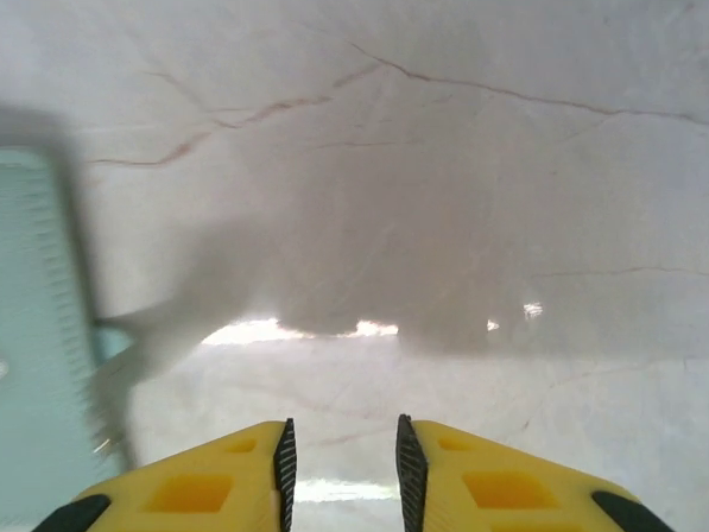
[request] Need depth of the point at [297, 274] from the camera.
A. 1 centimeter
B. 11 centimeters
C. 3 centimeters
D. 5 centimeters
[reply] B
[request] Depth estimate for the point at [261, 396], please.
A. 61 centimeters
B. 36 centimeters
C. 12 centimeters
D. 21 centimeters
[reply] C
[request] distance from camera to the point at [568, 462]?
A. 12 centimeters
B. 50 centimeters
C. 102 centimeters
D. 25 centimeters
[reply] A
